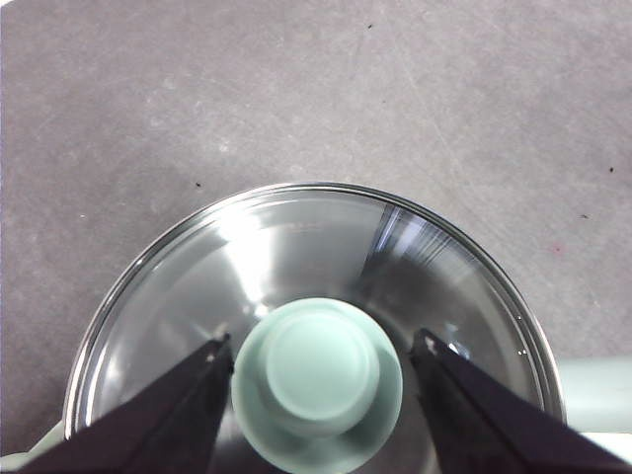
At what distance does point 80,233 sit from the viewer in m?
0.33

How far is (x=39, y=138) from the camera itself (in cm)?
36.8

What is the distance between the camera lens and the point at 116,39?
0.41 meters

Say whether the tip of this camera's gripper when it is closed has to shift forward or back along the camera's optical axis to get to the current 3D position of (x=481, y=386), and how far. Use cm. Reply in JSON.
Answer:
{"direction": "back", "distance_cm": 3.5}

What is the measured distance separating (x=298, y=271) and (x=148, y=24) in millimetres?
351

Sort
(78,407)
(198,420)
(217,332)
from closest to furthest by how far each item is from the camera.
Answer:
(198,420) < (78,407) < (217,332)

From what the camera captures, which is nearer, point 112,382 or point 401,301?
point 112,382

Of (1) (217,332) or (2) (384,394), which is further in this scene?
(1) (217,332)

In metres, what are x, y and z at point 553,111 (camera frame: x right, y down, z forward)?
(0.193, -0.106, 0.379)

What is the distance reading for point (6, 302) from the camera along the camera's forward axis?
0.31 meters

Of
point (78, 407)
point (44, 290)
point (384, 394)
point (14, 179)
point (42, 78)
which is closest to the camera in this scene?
point (384, 394)

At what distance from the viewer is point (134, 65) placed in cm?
40.0

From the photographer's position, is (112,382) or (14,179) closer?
(112,382)

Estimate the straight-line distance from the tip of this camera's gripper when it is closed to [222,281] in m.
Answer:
0.07

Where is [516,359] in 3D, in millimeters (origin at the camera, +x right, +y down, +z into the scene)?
(69, 44, 160)

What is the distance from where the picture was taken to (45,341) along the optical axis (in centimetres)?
29.8

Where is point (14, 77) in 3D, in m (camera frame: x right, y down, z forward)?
(-0.276, -0.143, 0.400)

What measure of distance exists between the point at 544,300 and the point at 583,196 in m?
0.10

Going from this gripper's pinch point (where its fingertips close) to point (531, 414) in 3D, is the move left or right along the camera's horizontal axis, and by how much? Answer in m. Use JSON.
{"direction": "right", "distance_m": 0.035}

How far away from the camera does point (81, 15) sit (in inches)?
16.95

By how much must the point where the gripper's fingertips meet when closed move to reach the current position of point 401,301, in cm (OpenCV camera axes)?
(3.2, -0.3, 6.5)

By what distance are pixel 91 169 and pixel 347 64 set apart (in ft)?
0.76

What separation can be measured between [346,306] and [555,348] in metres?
0.23

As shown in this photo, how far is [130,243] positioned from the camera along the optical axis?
32.8 centimetres

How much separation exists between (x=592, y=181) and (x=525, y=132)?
0.06m

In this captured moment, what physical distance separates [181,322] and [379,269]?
82 millimetres

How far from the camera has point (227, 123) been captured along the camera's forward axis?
0.37 metres
